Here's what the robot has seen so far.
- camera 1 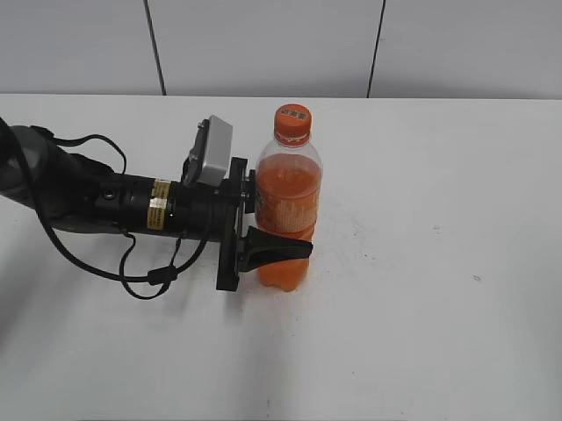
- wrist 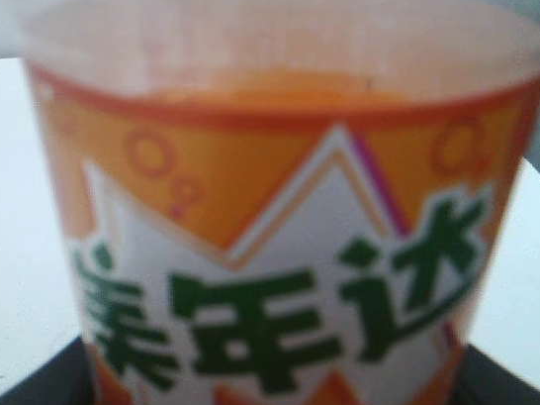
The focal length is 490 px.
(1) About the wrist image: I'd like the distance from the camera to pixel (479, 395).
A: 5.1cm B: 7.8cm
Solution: B
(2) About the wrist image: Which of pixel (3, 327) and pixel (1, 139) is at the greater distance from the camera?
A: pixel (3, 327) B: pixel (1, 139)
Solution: B
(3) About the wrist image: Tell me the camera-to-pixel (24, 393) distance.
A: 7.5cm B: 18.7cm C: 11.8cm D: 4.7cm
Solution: A
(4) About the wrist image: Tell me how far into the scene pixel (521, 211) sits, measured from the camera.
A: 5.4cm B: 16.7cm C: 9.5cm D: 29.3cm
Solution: D
